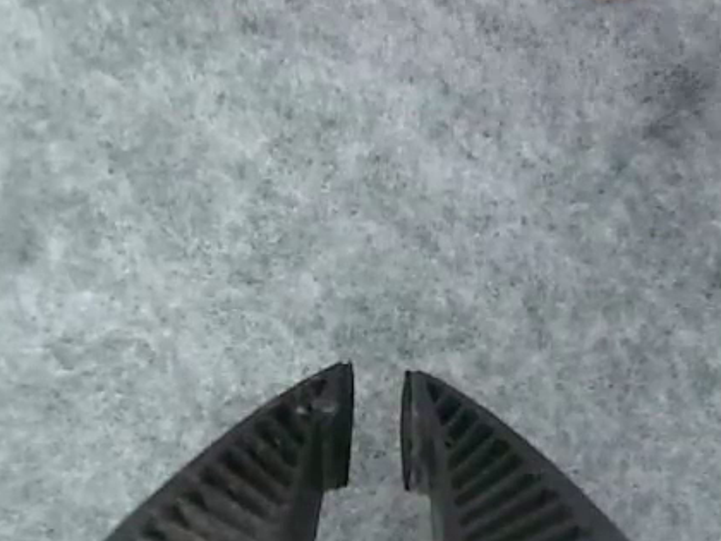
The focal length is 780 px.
Prompt: So how far is the point at (x=466, y=107) from the point at (x=460, y=145)? Measure in inches. Leave out the unit.
Response: 0.4

Prompt: The point at (x=347, y=122) to the point at (x=344, y=54), how far? Measure in inches. Leave out the unit.
Response: 0.7

Prompt: I'd like the distance from the camera to the point at (x=445, y=42). Measure in inches. Leave out the unit.
Response: 8.3

Prompt: What distance is there between the point at (x=227, y=52) and the point at (x=445, y=42)? Measure in inches. Leave out the unit.
Response: 2.3

Prompt: How far away does the point at (x=347, y=122) sit from the point where this was shot? Measure in inches. Leave out the unit.
Response: 8.1

Prompt: What's the camera's distance to the point at (x=344, y=54)? Measure in inches. Leave out the unit.
Response: 8.2

Prompt: depth from camera for the point at (x=460, y=145)
Measure in inches. Leave out the unit.
Response: 8.3

Prompt: I'd like the distance from the camera to the point at (x=227, y=52). Measure in inches. Leave out the unit.
Response: 8.1

